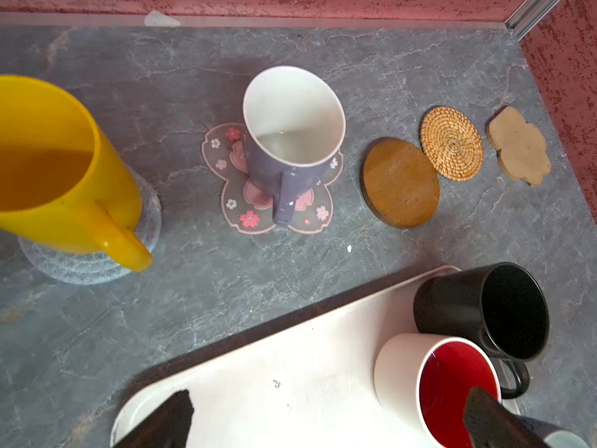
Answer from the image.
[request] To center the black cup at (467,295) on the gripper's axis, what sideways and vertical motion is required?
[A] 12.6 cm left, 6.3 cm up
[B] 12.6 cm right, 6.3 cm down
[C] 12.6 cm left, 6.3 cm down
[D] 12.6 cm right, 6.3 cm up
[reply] [B]
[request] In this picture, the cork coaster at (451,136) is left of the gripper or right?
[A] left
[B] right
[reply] [B]
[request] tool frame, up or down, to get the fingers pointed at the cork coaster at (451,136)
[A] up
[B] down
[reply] [A]
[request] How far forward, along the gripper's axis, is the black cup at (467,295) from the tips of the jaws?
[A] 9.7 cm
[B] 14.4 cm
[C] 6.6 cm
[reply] [B]
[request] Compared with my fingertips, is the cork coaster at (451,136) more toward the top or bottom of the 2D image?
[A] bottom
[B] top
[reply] [B]
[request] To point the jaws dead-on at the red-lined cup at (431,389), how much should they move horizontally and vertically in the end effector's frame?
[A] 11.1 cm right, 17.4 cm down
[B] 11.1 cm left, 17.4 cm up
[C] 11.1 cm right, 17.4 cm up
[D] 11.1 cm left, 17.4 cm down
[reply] [A]
